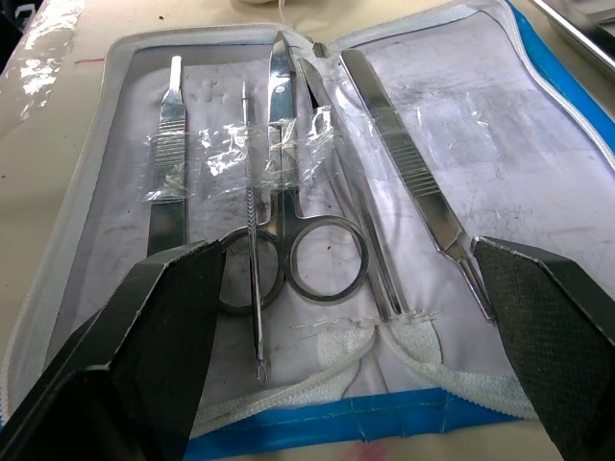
I'd like the distance from the camera to the spot at pixel 463,185. Reply in plain English. The camera is 4.6 inches from the spot at pixel 463,185.
Which is closer to the camera if you compare the spot at pixel 402,113 and the spot at pixel 457,20? Reply in plain English. The spot at pixel 402,113 is in front.
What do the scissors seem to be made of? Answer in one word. Metal
the depth at the instruments at 278,144? Reply in plain English. The instruments at 278,144 sit about 5.1 inches away.
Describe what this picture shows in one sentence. An open zippered case with a blue edge holds scissors and several other slim metal tools, with two dark gripper fingers reaching in from the bottom of the view.
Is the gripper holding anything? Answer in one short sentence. No, the gripper's fingers are open with nothing gripped between them.
Where along the depth axis is the spot at pixel 480,80, counting from the camera? Reply in plain English. About 5.7 inches from the camera.
